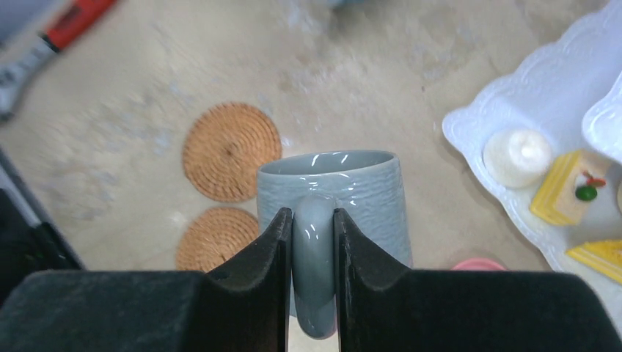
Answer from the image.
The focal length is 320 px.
<question>From where this photo was taken, how far away is the point at x=221, y=108, in cm?</question>
<answer>34.7</answer>
<question>What's the depth of the point at x=578, y=76 in this frame, in cm?</question>
<answer>31.8</answer>
<question>Which of the point at x=430, y=152 and the point at x=392, y=224 is at the greater distance from the camera?</question>
<answer>point at x=430, y=152</answer>
<question>Checking: how far is the point at x=325, y=37 from my camera right now, in cm?</question>
<answer>35.2</answer>
